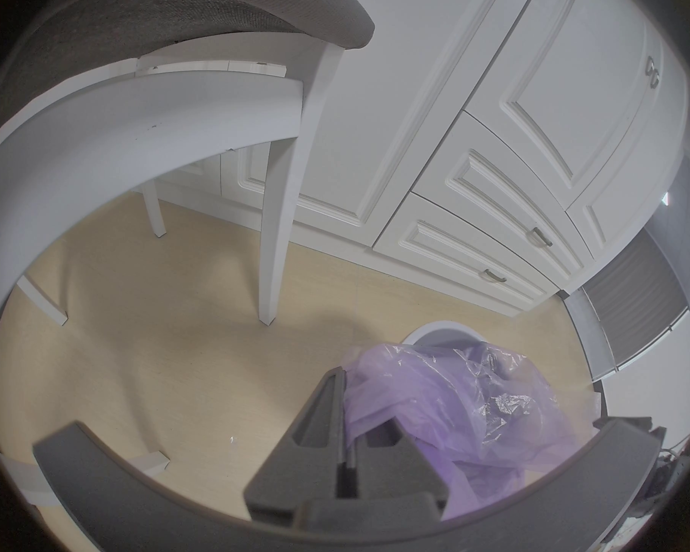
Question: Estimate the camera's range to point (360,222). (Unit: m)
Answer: I'd estimate 0.446 metres.

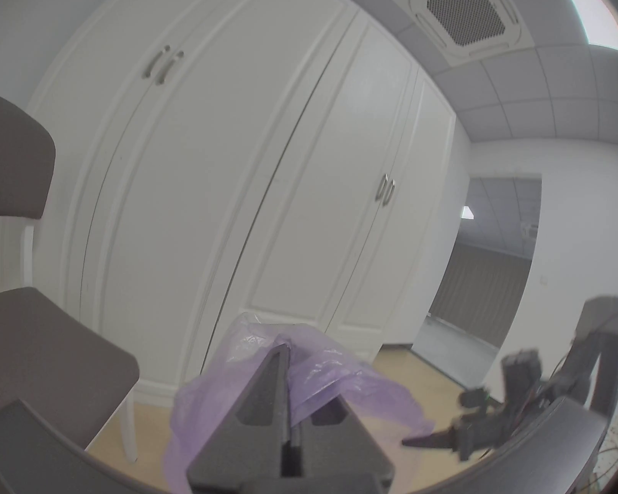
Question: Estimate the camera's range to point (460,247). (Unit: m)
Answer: I'd estimate 5.621 metres.

